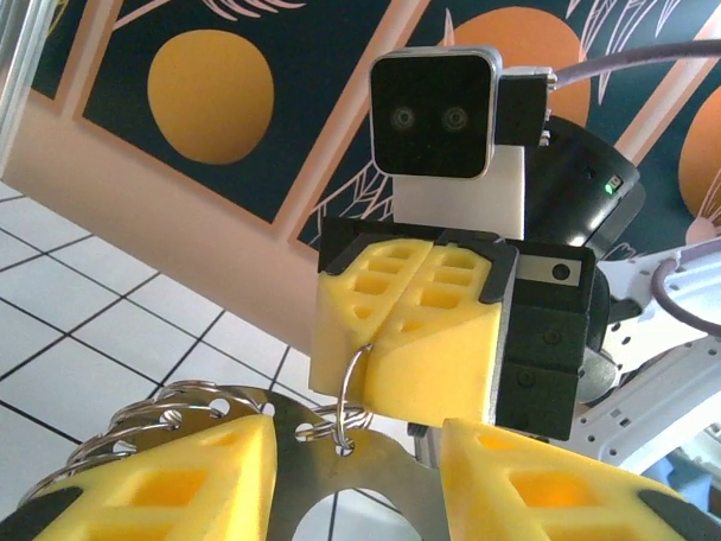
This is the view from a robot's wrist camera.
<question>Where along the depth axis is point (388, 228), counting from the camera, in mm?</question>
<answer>Depth: 178 millimetres.</answer>
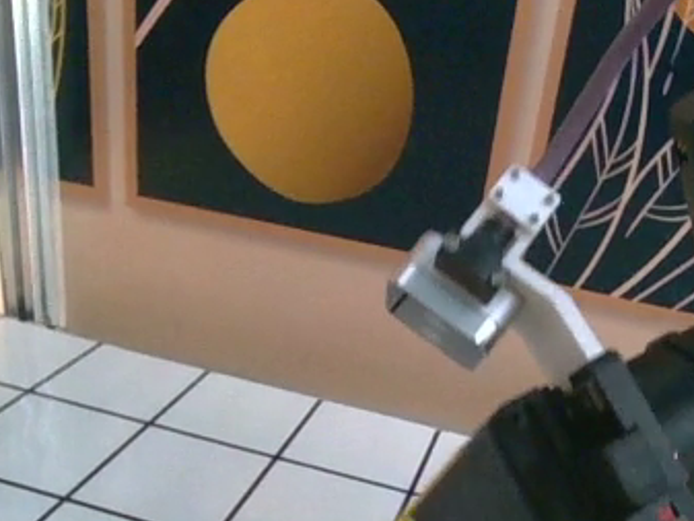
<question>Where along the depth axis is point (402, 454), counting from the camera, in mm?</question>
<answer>Depth: 602 millimetres.</answer>
